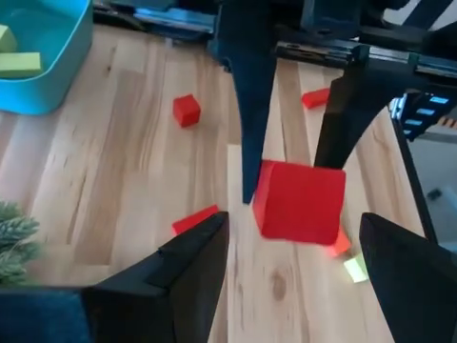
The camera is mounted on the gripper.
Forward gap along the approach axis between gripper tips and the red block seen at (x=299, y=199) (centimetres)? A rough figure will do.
1 cm
